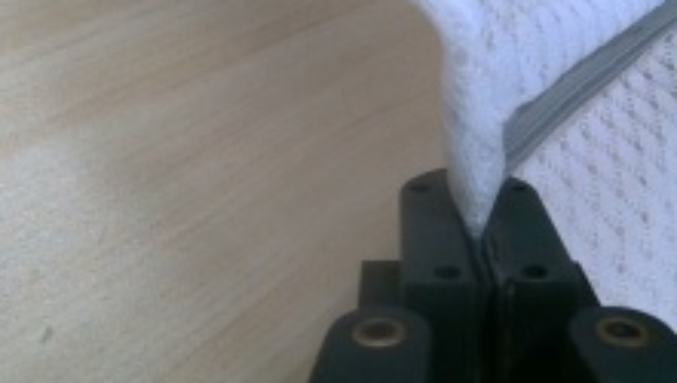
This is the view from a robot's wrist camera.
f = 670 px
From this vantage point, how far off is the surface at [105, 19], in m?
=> I'd say 0.133 m.
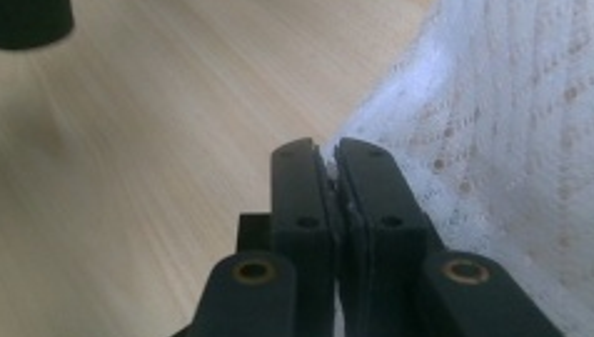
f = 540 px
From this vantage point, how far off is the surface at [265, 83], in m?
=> I'd say 0.168 m.
